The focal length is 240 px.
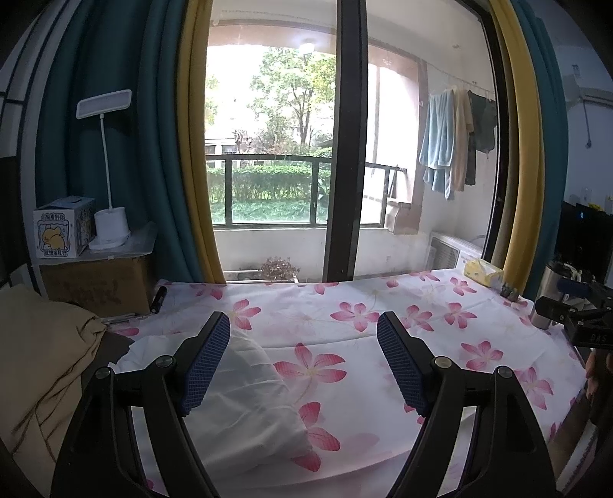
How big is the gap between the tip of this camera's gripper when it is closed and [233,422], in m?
0.17

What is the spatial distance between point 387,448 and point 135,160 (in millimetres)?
672

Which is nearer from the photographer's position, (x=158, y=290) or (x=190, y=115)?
(x=190, y=115)

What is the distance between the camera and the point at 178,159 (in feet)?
1.25

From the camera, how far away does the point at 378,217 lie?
2.26 metres

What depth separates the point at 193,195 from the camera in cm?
41.9

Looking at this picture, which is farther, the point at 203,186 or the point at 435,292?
the point at 435,292

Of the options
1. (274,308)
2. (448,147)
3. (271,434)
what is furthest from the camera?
(448,147)

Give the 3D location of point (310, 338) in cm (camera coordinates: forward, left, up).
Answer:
(39.8, -1.2, -15.1)

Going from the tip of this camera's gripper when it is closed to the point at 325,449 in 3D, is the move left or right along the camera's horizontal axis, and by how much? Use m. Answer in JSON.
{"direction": "right", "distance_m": 0.025}

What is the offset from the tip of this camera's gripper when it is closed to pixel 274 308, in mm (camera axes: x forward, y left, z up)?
(349, 61, -82)

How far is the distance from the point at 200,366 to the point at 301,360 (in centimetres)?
29.6

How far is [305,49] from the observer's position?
2.777 ft

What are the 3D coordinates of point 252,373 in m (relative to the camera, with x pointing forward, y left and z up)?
(0.242, 0.059, -0.139)

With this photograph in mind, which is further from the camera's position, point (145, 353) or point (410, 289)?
point (410, 289)

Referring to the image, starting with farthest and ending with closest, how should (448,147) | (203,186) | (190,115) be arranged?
(448,147) → (203,186) → (190,115)

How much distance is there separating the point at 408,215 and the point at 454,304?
1.81 meters

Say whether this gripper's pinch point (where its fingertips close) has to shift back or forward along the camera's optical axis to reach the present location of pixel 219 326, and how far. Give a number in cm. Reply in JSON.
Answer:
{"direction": "back", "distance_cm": 2.7}

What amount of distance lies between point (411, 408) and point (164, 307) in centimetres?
48.5

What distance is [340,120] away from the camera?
53.6 cm

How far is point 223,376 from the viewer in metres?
0.23

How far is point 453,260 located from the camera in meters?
1.87

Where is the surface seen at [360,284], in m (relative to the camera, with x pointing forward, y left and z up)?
(0.598, -0.146, -0.085)

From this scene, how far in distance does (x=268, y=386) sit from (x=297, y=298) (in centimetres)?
29.5

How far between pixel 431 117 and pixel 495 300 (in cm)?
147.1

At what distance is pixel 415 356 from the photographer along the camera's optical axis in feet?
0.26

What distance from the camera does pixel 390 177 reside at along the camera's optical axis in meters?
2.10
